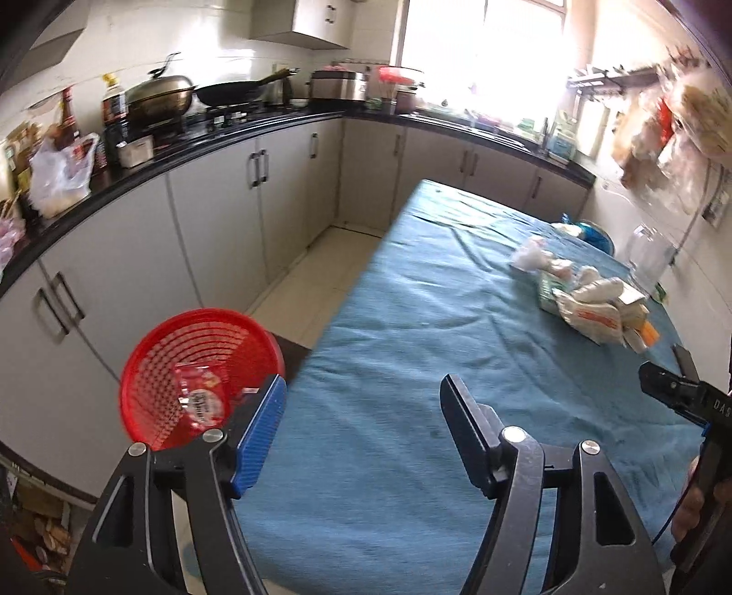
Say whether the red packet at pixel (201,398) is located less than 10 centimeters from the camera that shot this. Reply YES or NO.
NO
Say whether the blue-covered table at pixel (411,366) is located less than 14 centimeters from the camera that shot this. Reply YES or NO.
NO
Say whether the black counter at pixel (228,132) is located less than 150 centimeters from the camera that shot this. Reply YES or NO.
YES
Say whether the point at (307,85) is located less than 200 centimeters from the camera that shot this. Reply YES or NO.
YES
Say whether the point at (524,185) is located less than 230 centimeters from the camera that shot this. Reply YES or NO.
YES
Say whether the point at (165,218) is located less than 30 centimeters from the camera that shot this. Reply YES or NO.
NO
